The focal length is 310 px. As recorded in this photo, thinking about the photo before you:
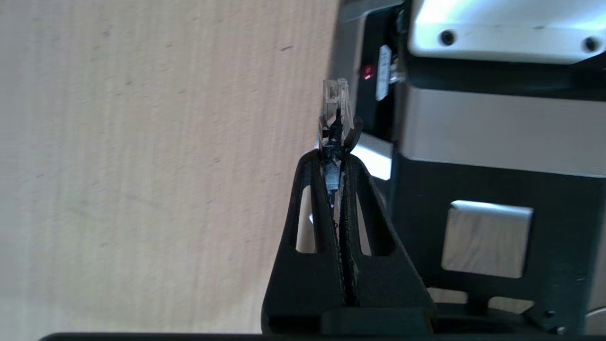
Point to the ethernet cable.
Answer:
(334, 107)

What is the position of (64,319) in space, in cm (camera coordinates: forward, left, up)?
(26.5, 20.8, -12.7)

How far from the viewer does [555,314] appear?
24.0cm

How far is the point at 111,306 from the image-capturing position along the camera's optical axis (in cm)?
25.9

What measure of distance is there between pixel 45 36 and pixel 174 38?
0.106 meters

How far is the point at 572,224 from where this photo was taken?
0.227 m

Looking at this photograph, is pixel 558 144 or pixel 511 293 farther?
pixel 511 293

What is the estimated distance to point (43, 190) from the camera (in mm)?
254

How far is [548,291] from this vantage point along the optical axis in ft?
0.778

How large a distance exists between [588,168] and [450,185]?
92 mm

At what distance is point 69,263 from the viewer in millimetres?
260

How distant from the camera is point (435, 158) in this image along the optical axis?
0.227m

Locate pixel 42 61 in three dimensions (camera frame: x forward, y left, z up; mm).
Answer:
(239, 205, 88)

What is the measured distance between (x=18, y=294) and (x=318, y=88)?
1.025ft

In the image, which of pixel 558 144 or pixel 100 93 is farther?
pixel 100 93

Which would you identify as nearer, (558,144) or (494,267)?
(558,144)

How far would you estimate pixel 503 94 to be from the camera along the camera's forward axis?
0.219 metres

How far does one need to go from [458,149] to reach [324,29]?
0.129 m
